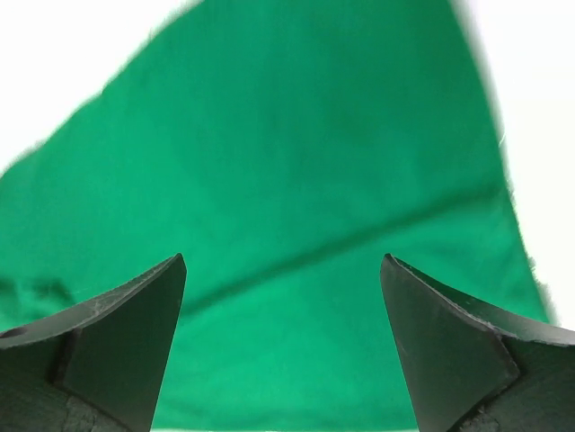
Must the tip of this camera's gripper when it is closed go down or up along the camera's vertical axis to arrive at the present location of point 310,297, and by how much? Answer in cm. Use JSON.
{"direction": "down", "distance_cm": 3.2}

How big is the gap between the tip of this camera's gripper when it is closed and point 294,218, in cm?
6.7

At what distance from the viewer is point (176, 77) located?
0.672 feet

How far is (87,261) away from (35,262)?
0.072 metres

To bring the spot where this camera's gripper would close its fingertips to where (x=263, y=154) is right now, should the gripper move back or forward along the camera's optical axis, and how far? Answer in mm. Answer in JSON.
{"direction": "forward", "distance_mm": 55}

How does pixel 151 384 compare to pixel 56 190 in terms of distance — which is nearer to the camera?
pixel 151 384

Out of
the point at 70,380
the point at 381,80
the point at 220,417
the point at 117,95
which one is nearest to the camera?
the point at 70,380

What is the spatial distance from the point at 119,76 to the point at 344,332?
0.716ft

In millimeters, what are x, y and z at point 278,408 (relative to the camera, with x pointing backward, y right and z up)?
(-284, -6, -155)

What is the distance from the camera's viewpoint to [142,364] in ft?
0.350

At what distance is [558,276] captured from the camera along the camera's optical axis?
17.4cm

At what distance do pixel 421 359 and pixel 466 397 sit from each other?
1.04 inches

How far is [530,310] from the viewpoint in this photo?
18.3 centimetres

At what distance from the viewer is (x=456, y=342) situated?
8.5cm

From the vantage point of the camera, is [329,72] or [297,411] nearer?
[329,72]

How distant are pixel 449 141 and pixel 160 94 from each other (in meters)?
0.166

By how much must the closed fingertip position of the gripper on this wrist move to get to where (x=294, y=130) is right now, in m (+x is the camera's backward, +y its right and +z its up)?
(-0.043, 0.006, 0.067)

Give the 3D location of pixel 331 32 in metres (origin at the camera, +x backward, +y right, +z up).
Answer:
(-0.166, 0.022, 0.088)

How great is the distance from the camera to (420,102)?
0.163m

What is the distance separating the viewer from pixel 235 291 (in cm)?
25.1

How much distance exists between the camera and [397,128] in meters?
0.172

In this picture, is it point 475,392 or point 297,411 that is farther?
point 297,411

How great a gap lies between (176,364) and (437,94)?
0.959 feet

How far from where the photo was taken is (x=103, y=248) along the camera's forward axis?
0.286 meters

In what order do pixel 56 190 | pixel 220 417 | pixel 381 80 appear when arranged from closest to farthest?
pixel 381 80 → pixel 56 190 → pixel 220 417

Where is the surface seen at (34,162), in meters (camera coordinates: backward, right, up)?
(-0.277, -0.200, 0.043)
